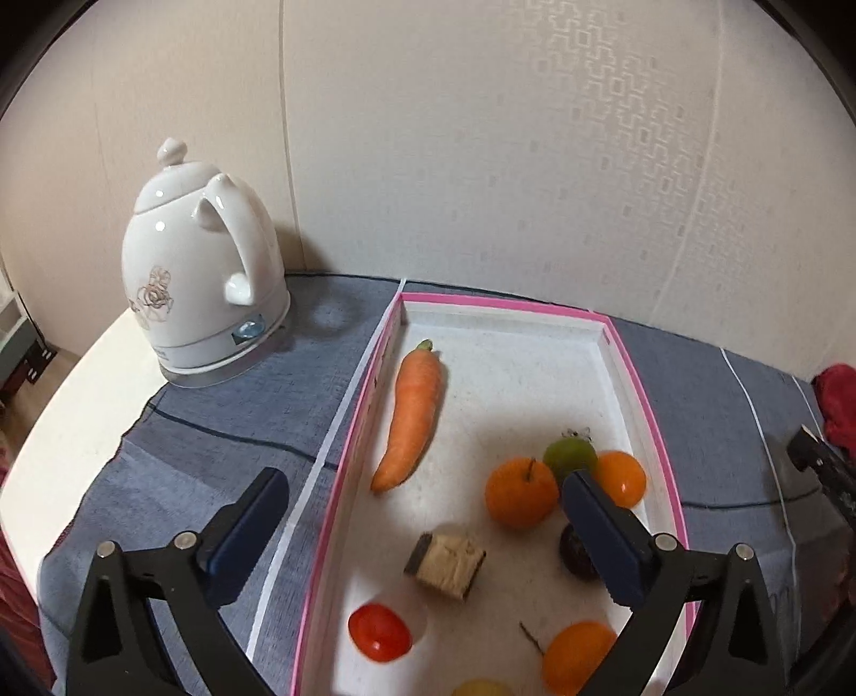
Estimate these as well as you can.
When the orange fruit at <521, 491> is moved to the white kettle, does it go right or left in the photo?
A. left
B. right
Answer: A. left
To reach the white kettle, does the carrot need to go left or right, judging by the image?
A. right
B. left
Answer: B. left
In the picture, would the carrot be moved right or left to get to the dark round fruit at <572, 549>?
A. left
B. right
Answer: B. right
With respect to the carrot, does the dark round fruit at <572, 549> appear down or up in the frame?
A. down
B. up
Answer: A. down
